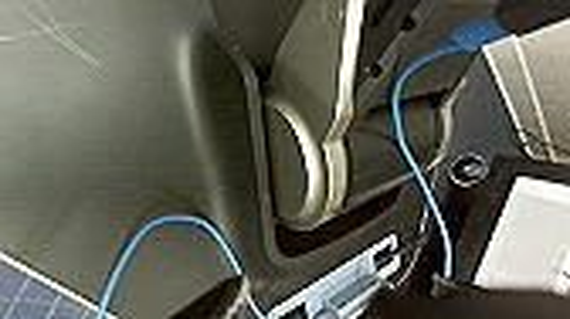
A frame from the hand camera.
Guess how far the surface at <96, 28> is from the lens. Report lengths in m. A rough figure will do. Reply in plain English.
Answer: I'd say 0.20 meters.
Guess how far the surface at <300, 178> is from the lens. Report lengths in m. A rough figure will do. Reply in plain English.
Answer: I'd say 0.22 meters.
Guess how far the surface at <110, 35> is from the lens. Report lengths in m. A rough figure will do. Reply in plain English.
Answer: I'd say 0.21 meters.
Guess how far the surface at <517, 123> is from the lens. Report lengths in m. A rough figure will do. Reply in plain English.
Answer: I'd say 1.47 meters.
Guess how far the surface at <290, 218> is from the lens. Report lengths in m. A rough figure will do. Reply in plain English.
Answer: I'd say 0.25 meters.
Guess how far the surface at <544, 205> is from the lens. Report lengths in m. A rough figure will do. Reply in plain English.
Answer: I'd say 0.92 meters.
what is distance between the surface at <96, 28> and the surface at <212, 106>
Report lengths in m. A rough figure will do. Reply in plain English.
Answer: About 0.09 meters apart.
